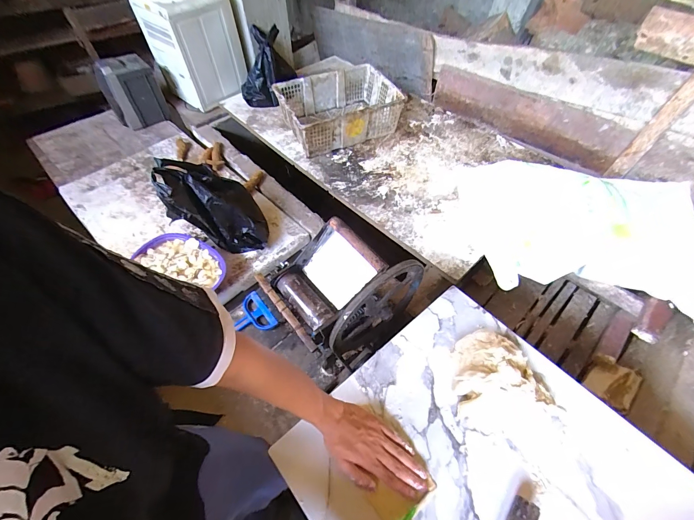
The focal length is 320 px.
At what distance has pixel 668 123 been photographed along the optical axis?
42.23 inches

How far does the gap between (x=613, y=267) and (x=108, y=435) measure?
1.140 m

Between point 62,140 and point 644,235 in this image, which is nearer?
point 644,235

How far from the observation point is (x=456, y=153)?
1336 millimetres

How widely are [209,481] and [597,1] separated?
8.287 ft

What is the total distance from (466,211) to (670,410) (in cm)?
73.7

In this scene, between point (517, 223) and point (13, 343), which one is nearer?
point (13, 343)

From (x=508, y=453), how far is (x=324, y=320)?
39.1cm

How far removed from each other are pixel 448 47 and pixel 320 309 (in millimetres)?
1370

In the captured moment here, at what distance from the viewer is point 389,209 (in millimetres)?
1152

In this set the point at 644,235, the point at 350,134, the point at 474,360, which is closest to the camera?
the point at 474,360

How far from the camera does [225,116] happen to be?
1.506 metres

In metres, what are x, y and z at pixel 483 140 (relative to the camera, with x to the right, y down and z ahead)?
(0.601, -0.528, 1.395)

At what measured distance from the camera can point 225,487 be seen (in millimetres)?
520

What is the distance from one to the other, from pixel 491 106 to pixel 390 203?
2.338ft

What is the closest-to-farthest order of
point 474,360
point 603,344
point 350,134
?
1. point 474,360
2. point 603,344
3. point 350,134

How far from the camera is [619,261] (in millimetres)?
876

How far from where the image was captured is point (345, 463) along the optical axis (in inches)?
19.38

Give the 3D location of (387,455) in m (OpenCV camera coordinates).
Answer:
(0.064, 0.310, 0.502)

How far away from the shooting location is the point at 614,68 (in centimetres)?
108.4

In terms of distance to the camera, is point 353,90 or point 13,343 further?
point 353,90

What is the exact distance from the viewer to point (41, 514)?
0.753ft

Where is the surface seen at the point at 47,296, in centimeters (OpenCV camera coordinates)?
(-17.1, 2.1, 18.1)
